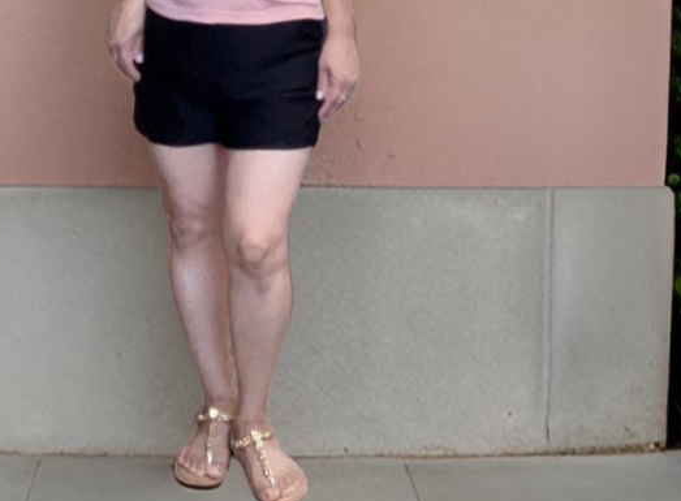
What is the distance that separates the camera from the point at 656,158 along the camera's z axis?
4.47 m

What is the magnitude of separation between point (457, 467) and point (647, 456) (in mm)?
557

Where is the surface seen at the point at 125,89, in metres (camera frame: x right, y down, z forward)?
(-0.60, -0.45, 4.30)

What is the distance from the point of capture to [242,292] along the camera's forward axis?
3892mm

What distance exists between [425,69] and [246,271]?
88 cm

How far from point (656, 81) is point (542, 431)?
1039 millimetres

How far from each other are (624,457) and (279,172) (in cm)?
140

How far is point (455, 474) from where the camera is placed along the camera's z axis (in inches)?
169

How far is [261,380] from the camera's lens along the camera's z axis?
4.02 m

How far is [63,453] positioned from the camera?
14.4 feet

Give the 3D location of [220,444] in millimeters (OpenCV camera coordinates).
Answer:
(-316, 510, 4103)

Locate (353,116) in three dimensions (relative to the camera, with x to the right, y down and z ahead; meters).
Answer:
(0.04, -0.37, 4.34)

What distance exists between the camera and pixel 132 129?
14.1ft

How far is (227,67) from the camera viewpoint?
3729mm

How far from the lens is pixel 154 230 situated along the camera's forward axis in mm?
4353

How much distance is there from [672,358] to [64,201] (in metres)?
1.93

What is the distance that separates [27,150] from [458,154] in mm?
1208

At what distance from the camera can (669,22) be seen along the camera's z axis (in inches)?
175
